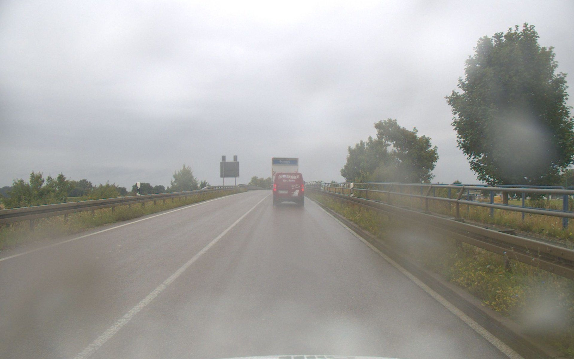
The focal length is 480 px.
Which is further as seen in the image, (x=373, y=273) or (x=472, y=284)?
(x=373, y=273)

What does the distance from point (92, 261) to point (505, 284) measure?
696cm

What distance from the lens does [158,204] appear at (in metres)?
25.1

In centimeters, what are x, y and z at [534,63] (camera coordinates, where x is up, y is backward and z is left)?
(431, -1926, -970)

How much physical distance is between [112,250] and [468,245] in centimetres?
713

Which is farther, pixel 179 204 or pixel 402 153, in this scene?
pixel 402 153

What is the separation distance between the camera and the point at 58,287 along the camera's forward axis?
676 cm

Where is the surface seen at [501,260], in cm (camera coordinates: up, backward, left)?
(-124, -754, -328)

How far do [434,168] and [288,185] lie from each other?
16.2 m

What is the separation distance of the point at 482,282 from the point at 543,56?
622 inches

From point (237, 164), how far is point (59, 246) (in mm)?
66335

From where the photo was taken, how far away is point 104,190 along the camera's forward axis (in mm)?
26312

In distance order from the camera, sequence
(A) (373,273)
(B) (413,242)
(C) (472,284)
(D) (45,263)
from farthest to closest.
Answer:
(B) (413,242)
(D) (45,263)
(A) (373,273)
(C) (472,284)

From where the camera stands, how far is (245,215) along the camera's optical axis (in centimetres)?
2034

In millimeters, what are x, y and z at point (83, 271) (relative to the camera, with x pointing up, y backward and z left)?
(-1488, -7936, 3423)

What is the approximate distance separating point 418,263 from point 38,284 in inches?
239

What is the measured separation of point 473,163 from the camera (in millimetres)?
20790

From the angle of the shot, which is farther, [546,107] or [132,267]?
[546,107]

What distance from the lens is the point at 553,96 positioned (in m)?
19.3

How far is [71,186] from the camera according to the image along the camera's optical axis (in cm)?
2554

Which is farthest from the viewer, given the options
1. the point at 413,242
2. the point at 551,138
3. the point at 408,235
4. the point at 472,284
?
the point at 551,138

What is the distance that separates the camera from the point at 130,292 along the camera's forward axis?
650 centimetres

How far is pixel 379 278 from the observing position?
747cm
